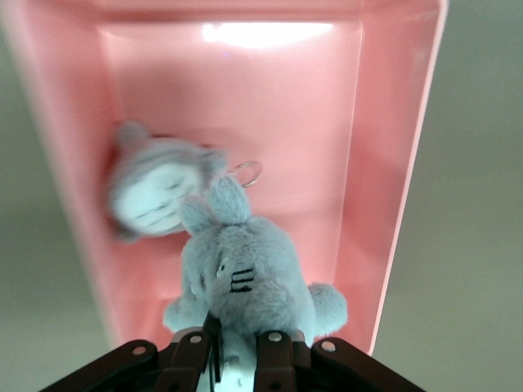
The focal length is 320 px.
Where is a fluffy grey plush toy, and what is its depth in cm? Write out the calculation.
Pixel: (158, 171)
Edge pixels: (142, 235), (175, 139)
Size in the image = sqrt((175 - 142)**2 + (235 - 139)**2) = 102 px
Actual size ~ 8.3 cm
Distance from the camera = focal length * actual size / size in the image = 320 * 8.3 / 102 = 26.0 cm
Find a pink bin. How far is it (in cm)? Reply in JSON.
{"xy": [309, 89], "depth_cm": 28.2}
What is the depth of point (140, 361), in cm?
10.4
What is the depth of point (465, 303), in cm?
42.8
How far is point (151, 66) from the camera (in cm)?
26.3
